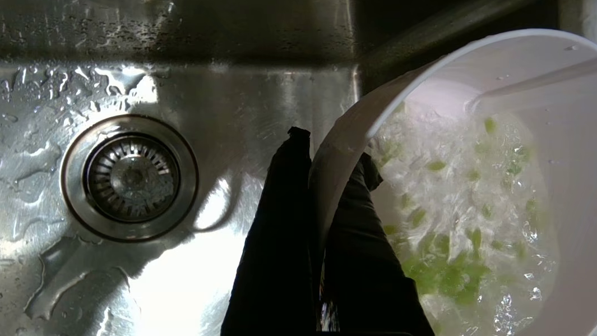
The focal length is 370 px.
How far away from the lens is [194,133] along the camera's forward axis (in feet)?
1.097

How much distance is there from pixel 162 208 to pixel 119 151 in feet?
0.211

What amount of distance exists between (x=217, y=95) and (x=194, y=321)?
0.706 ft

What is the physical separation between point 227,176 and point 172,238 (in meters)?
0.077

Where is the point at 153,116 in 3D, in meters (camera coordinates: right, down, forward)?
(-0.132, -0.047, 0.323)

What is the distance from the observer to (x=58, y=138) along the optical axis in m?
0.293

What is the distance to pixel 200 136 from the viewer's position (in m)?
0.336

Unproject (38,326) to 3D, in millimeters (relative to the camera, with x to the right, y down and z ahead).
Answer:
(-221, 134, 291)

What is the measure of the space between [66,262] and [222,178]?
15.2cm

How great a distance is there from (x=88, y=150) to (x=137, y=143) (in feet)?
0.134

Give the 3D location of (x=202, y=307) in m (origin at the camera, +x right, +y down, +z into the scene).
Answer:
(-0.091, 0.132, 0.338)

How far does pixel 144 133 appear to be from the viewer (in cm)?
32.3

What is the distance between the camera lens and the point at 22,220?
0.927 feet

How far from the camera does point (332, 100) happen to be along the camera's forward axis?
0.371 meters

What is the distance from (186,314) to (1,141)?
0.215m

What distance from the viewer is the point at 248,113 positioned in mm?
349

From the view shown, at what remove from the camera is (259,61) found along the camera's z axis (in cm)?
34.6

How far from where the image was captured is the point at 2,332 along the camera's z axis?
0.924ft
